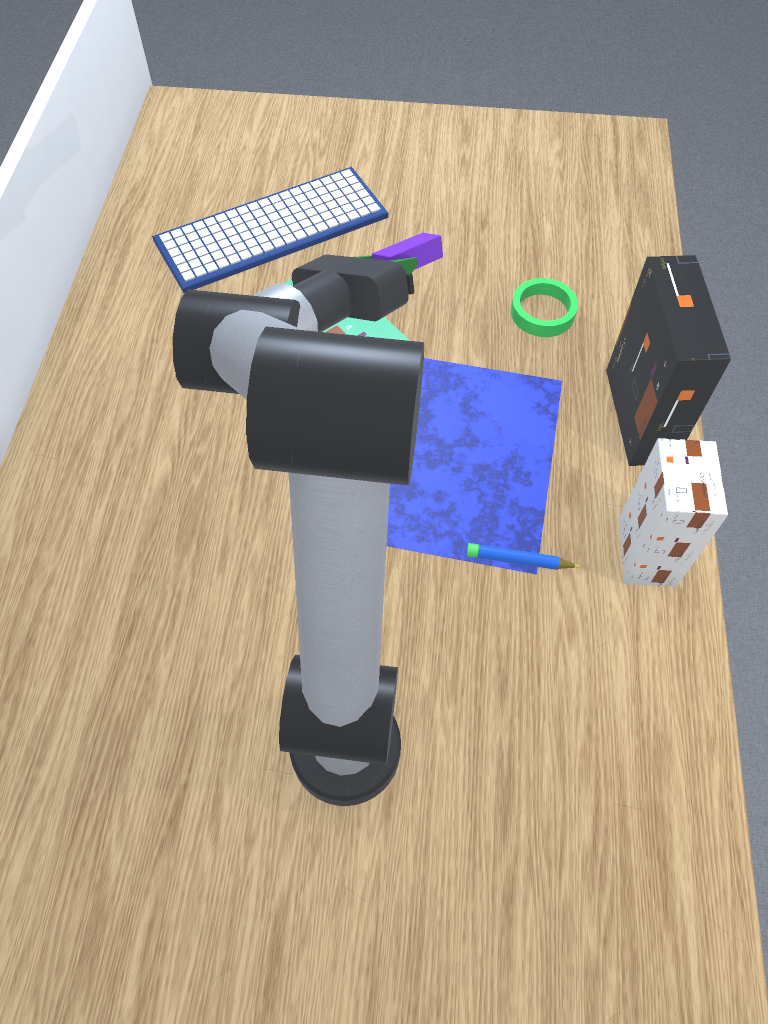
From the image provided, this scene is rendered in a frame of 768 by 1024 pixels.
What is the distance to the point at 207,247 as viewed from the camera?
1317 mm

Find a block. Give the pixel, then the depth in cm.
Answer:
[413, 249], 93.6 cm

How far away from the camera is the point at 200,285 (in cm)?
129.2

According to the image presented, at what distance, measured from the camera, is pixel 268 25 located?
2.930m

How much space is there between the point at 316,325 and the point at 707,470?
0.451 m

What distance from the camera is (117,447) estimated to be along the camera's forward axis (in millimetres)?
1146

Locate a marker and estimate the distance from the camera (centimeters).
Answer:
(518, 557), 104.5 centimeters

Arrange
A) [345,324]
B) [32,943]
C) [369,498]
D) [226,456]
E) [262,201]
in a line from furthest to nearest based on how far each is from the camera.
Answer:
[262,201] → [345,324] → [226,456] → [32,943] → [369,498]

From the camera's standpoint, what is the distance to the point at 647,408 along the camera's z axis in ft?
3.449

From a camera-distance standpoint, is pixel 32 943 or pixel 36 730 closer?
pixel 32 943

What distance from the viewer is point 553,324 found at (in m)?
1.230

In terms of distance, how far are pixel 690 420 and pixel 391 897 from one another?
66.0 cm

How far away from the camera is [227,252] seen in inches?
51.64

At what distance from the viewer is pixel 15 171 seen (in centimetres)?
110.2

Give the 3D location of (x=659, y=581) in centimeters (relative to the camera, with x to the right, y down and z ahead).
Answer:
(33.9, 8.6, 103.2)

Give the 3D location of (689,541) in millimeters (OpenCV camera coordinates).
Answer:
(343, 33, 942)

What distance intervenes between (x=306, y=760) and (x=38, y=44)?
2924 mm

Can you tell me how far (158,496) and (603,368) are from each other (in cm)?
65.4

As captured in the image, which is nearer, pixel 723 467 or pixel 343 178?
pixel 343 178
